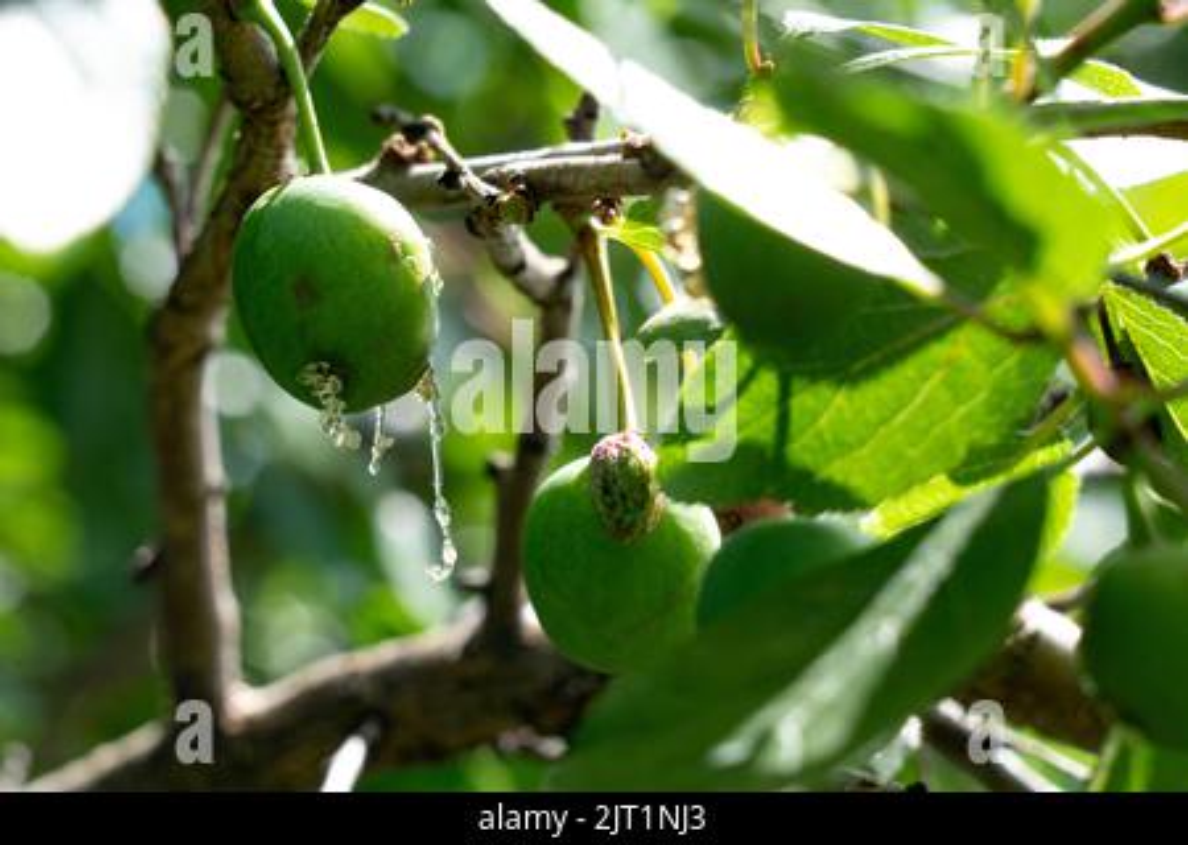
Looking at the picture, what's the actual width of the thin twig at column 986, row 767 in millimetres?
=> 7
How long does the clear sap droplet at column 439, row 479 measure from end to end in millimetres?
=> 28
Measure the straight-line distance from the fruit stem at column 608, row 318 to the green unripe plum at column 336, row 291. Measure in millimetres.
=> 61
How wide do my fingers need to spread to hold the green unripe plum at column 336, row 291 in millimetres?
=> 29
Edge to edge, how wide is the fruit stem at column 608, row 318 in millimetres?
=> 2
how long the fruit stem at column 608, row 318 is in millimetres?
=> 29
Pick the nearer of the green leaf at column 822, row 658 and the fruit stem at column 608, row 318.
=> green leaf
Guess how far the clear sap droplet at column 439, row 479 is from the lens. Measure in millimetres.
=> 427
